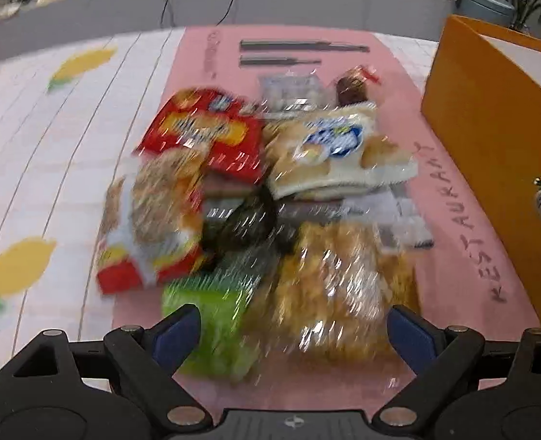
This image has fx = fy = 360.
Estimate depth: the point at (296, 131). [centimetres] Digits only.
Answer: 24.6
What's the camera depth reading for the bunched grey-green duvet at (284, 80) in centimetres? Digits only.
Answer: Not in frame
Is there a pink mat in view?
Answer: Yes
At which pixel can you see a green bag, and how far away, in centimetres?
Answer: (214, 317), 15.3cm
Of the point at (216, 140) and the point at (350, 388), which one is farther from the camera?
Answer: point at (216, 140)
